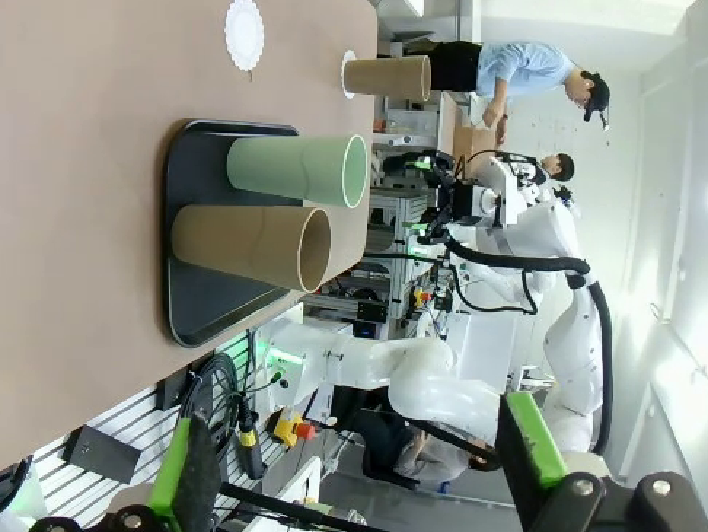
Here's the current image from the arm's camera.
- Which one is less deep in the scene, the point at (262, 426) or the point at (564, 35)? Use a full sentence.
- Of the point at (262, 426) and the point at (564, 35), nearest the camera position is the point at (262, 426).
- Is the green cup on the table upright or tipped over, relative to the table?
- Upright
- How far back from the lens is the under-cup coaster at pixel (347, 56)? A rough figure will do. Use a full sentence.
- The image puts the under-cup coaster at pixel (347, 56) at a depth of 0.99 m.
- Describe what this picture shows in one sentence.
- A sideways view from a robot gripper shows brown and green cups, a black tray and white doilies on a brown table, with a white robot arm and people in a workshop behind.
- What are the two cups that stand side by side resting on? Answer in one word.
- Tray
